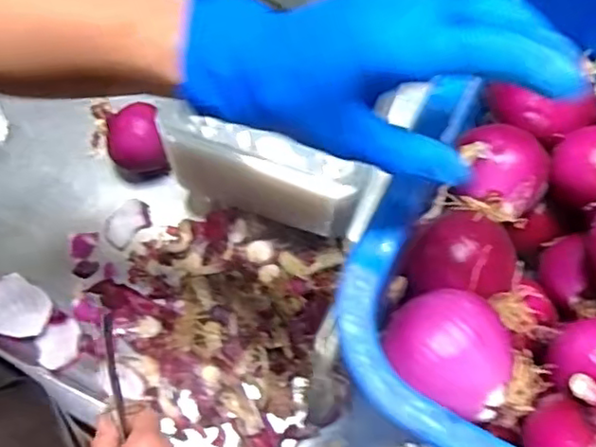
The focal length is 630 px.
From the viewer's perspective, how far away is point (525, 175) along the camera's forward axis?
1.730ft

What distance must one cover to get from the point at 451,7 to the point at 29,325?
19.79 inches

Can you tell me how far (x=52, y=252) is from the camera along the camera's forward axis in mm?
641

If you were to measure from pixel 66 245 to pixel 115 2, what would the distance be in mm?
378

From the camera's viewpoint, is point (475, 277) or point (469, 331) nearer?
point (469, 331)

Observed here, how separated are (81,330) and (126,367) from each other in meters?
0.058

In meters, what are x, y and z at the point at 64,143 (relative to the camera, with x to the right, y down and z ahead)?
(-0.248, -0.085, 0.672)

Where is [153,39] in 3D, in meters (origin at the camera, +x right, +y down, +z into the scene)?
(-0.069, -0.088, 0.303)

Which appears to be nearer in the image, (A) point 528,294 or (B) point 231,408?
(A) point 528,294

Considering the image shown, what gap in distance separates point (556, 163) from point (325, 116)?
12.39 inches

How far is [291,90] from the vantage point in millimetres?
282

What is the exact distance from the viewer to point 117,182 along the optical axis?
660mm

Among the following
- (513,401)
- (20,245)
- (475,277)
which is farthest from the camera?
(20,245)

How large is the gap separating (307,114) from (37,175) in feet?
1.547

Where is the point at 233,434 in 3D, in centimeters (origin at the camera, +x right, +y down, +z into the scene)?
(-6.0, 19.8, 59.3)

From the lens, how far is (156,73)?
12.26 inches

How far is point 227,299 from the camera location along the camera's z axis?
0.572 meters

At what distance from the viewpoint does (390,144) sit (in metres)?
0.286

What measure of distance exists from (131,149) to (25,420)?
0.269 meters

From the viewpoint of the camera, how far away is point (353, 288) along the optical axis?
33.3 cm

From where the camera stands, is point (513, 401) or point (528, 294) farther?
point (528, 294)

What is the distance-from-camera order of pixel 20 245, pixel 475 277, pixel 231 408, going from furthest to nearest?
pixel 20 245
pixel 231 408
pixel 475 277

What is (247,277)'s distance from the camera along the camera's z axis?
1.966 feet
